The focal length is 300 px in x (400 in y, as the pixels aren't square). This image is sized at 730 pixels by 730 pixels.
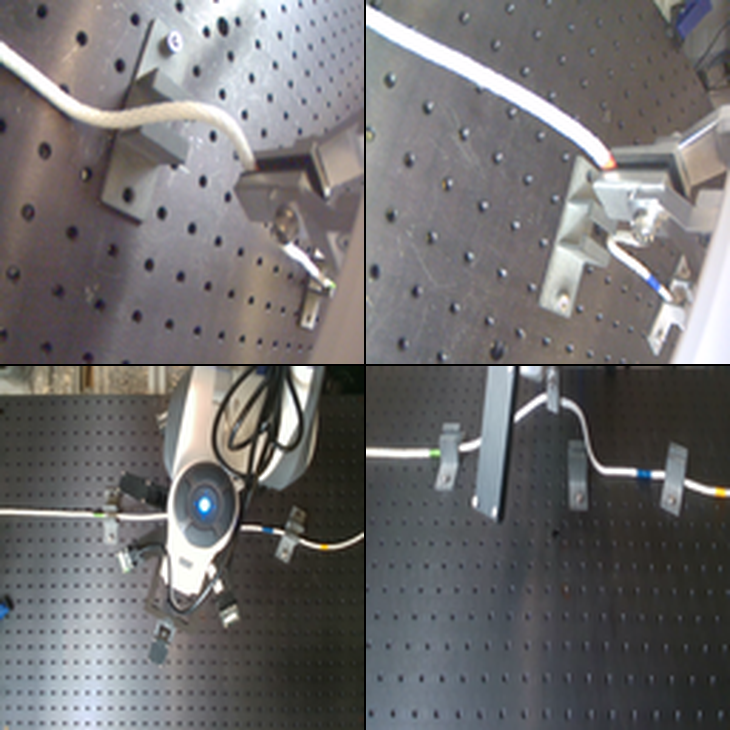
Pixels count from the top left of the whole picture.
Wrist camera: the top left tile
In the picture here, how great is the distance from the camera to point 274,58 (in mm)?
246

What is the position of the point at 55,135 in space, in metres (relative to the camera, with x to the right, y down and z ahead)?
(-0.065, -0.019, 0.141)

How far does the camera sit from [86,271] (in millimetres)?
153

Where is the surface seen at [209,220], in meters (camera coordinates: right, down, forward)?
(0.017, 0.019, 0.203)

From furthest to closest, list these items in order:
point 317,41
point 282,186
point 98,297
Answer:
point 317,41, point 98,297, point 282,186

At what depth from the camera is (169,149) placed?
149 mm

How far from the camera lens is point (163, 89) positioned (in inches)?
5.76

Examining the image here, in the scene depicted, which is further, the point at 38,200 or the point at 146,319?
the point at 146,319

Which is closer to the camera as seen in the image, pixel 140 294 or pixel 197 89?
pixel 140 294

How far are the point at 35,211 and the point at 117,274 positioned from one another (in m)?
0.054

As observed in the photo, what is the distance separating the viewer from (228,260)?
216 mm

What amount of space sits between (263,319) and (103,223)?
6.25 inches

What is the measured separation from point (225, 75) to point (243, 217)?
0.081 metres

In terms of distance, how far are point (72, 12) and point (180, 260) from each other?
5.10 inches

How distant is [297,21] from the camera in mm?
271

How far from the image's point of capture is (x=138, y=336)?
0.565ft

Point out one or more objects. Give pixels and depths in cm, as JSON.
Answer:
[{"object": "grey clip", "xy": [143, 157], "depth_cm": 16.8}]

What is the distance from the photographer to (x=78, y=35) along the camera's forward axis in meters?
0.155
